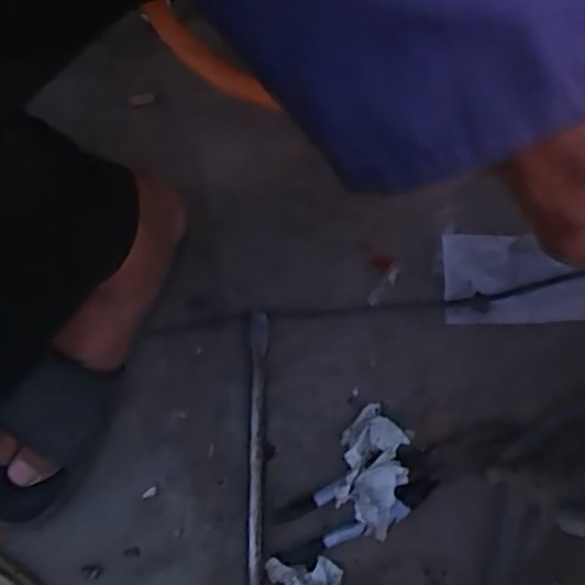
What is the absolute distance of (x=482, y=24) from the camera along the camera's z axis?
224 mm

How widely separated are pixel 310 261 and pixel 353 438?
153 mm

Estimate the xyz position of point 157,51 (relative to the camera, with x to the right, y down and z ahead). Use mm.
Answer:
(-122, -219, 625)

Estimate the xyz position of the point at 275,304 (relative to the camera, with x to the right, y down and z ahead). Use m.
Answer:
(-0.014, 0.009, 0.576)

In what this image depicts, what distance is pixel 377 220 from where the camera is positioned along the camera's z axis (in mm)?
597

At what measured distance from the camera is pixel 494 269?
58.6 cm

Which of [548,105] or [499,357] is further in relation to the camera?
[499,357]

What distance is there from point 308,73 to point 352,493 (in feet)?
1.098

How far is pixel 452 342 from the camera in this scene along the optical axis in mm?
581

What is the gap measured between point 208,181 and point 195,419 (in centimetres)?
20.2

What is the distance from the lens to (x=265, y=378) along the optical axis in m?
0.543

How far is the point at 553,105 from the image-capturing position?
0.233 m

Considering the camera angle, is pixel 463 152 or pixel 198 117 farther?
pixel 198 117

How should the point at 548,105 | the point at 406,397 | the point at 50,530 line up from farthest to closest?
the point at 406,397, the point at 50,530, the point at 548,105

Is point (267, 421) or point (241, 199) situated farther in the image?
point (241, 199)

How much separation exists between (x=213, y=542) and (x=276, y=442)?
84 millimetres

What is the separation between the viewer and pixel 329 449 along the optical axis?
0.545 m

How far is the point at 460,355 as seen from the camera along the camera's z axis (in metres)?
0.579

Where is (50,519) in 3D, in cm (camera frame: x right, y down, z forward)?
(-16.8, 15.7, 49.4)

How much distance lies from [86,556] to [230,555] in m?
0.101

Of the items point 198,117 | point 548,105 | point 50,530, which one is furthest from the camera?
point 198,117

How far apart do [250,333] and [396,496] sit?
0.547ft

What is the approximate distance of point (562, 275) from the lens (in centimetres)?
58.6
